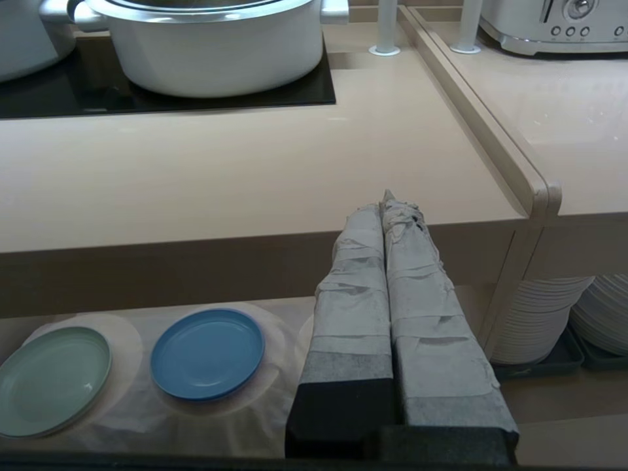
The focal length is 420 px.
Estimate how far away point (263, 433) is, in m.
0.682
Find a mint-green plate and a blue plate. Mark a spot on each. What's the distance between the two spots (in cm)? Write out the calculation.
Mint-green plate: pixel (47, 383), depth ≈ 70.3 cm
Blue plate: pixel (207, 355), depth ≈ 73.6 cm
Gap in the image plane ≈ 26.5 cm
Depth gap = 73.6 - 70.3 = 3.3 cm
Total distance = sqrt(gap in the image plane^2 + depth gap^2) = sqrt(26.5^2 + 3.3^2) = 26.7 cm
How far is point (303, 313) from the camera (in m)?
0.812
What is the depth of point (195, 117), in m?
0.548
